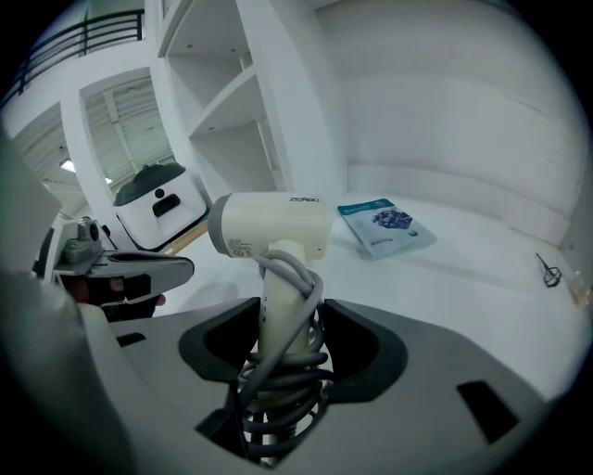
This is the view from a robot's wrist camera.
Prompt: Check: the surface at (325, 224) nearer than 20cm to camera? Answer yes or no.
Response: yes

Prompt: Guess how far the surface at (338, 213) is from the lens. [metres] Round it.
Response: 0.27m

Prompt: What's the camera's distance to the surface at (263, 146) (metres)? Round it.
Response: 0.41m

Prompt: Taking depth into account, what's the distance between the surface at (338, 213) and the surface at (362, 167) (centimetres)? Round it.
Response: 14cm

